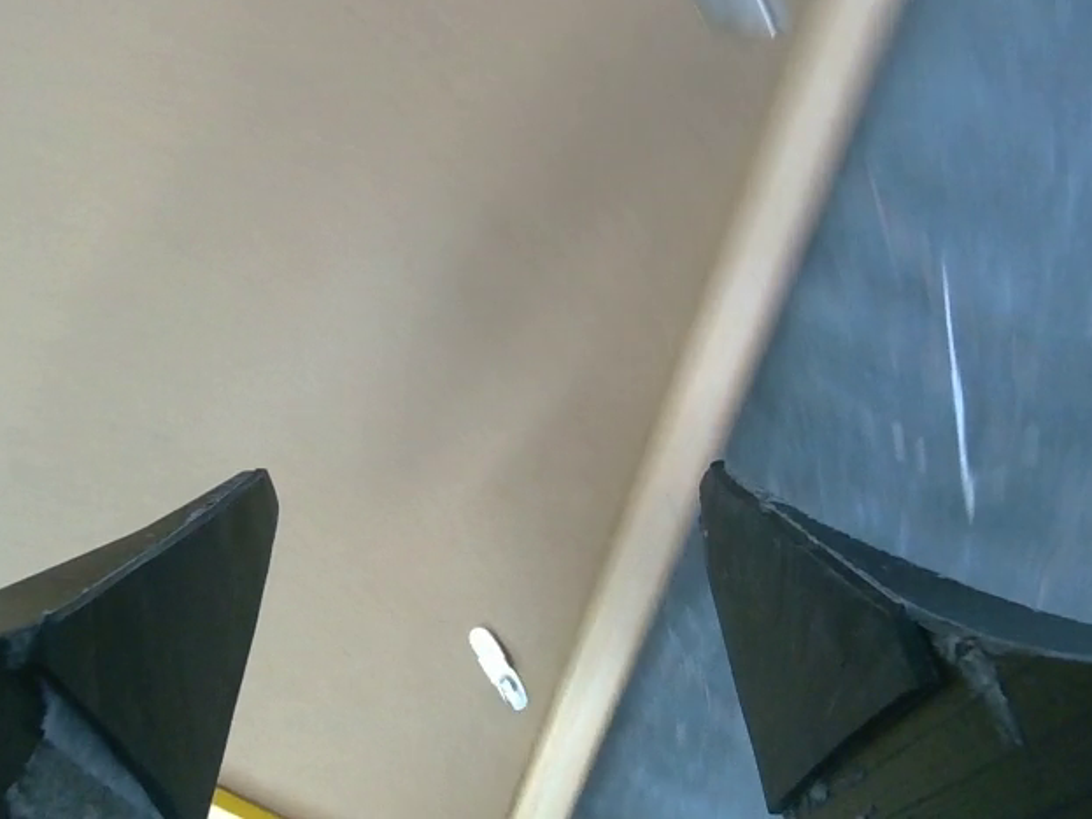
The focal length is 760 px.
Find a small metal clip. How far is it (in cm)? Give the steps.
Position in the image: (498, 667)
Opposite edges: (476, 626), (521, 711)
Size in pixels = sqrt((521 - 476)^2 + (711 - 626)^2) = 96 px
Real size ≈ 3.1 cm
Depth = focal length * real size / size in pixels = 760 * 3.1 / 96 = 24.5 cm
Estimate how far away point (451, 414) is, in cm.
23.7
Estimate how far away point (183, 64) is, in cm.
24.4
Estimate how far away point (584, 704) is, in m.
0.233
